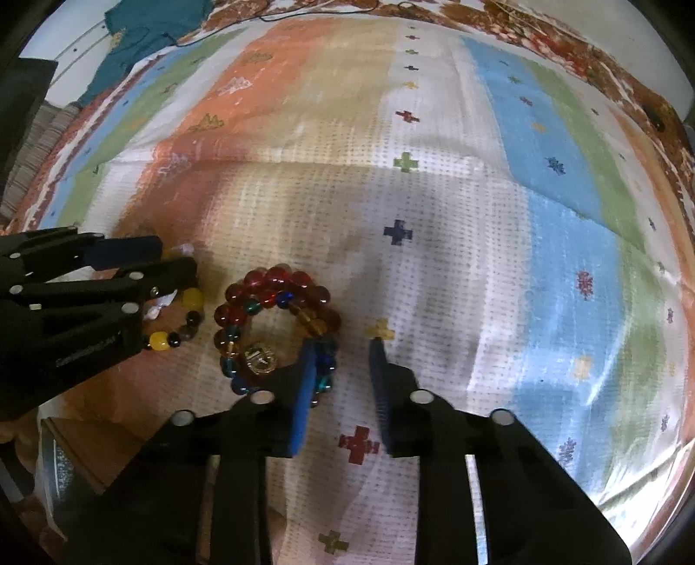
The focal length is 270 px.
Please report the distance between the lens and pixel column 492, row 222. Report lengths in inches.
5.7 inches
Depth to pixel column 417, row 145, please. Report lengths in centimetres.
16.8 centimetres
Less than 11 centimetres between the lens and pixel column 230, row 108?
no
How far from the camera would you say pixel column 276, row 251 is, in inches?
5.8 inches
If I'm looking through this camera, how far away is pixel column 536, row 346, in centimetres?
12.2 centimetres
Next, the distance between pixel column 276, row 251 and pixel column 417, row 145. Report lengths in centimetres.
12.2 centimetres
